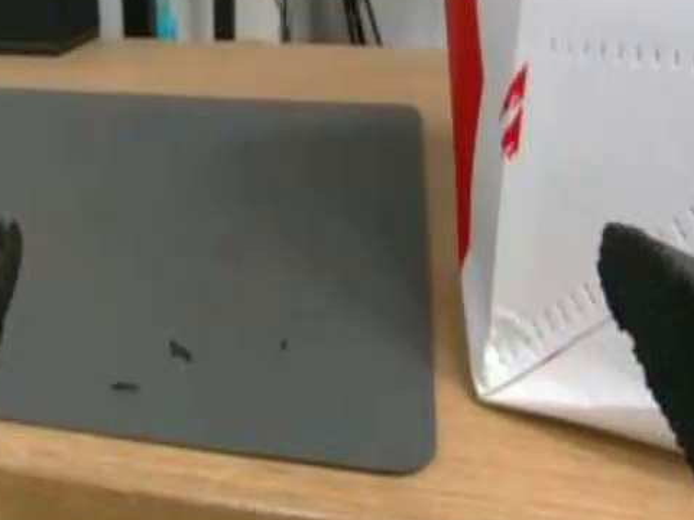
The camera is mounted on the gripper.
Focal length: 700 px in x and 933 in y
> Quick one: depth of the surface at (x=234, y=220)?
0.403 m
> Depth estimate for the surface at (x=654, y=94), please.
0.222 m
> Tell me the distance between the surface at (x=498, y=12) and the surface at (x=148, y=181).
0.275 m
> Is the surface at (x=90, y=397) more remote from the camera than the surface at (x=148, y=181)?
no
